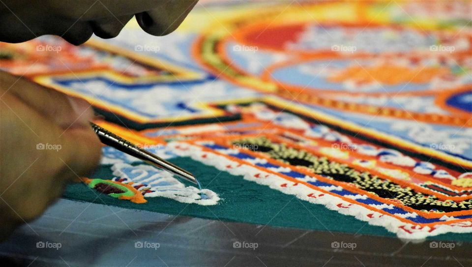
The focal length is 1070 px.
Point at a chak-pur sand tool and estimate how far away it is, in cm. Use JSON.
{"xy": [140, 153], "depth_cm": 47.6}
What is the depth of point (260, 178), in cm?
50.2
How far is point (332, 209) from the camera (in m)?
0.469
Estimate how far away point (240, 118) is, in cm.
60.3
